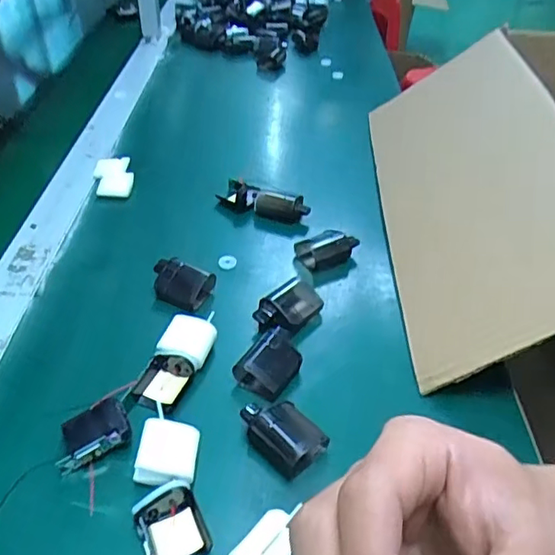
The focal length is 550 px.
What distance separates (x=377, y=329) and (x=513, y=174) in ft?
1.01

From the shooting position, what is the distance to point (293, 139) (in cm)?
107.8

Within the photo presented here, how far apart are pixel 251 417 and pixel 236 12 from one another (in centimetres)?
94.7

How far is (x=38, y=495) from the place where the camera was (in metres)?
0.34

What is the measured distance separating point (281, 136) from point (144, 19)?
0.33 meters

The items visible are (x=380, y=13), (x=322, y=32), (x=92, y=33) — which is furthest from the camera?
(x=380, y=13)

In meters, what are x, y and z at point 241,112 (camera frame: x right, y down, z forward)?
(-0.069, -0.315, 1.050)

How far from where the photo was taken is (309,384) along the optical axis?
42.4cm

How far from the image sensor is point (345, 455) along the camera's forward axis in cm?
37.8

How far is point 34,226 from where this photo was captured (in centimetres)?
56.0

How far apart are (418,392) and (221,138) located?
824mm

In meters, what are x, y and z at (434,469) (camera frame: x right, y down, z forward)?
(0.050, 0.061, 0.176)

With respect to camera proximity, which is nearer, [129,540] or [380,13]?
[129,540]

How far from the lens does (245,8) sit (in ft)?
3.57

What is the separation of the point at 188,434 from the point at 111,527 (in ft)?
0.23

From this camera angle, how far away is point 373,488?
15.4cm

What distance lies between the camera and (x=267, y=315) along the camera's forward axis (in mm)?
447

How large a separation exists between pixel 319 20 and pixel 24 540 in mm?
1111

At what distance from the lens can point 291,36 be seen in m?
1.02

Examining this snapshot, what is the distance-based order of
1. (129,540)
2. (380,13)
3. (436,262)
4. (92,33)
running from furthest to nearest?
(380,13) → (92,33) → (436,262) → (129,540)

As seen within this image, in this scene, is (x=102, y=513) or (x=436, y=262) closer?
(x=102, y=513)

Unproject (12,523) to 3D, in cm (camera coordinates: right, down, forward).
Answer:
(-15.9, 14.7, 32.9)

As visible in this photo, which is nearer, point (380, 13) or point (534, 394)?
point (534, 394)
